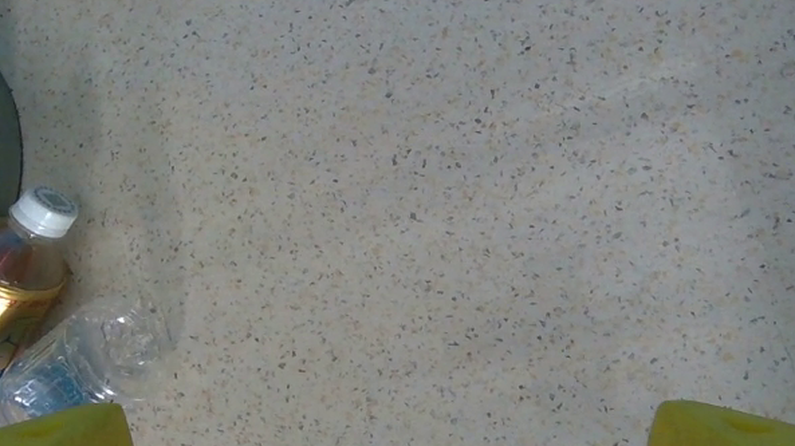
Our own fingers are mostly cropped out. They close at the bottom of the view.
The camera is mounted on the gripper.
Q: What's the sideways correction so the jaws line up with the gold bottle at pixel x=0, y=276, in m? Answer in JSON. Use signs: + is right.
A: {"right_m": -0.215}
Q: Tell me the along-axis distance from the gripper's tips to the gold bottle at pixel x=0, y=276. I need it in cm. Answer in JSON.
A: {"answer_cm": 18.2}
